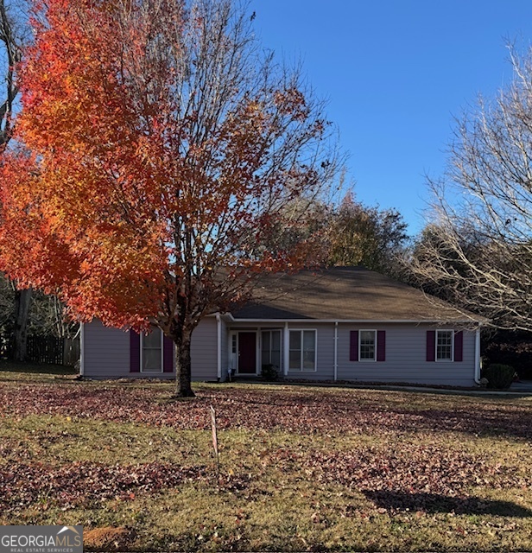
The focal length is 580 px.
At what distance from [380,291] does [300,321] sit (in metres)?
5.04

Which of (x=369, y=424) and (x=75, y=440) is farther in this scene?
(x=369, y=424)

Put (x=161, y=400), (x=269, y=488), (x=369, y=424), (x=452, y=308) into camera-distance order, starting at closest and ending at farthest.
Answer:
1. (x=269, y=488)
2. (x=369, y=424)
3. (x=161, y=400)
4. (x=452, y=308)

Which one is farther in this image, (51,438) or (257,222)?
(257,222)

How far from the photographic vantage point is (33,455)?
26.6 ft

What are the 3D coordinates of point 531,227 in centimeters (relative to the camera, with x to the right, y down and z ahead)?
(656, -121, 1426)

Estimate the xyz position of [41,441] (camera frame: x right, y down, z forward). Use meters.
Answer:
(-3.52, 2.58, 9.02)

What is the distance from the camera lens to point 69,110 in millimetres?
10922

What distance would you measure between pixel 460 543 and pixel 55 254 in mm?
9655

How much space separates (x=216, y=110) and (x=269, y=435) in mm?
7198

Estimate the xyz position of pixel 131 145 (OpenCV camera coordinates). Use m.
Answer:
(-2.67, -2.60, 11.48)

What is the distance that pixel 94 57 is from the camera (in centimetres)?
1157

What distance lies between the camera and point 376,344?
23.1 metres

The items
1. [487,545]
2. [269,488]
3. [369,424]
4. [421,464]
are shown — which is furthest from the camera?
[369,424]

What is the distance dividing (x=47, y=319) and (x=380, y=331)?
2041cm

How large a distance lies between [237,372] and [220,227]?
13038 millimetres

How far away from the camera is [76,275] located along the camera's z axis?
12.2 metres

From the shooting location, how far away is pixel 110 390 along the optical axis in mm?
16312

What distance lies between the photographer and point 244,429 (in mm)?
10680

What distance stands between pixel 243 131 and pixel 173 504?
327 inches

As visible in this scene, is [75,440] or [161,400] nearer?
[75,440]

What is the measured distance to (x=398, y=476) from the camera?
25.0 ft

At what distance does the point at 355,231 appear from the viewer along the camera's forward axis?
38.4m
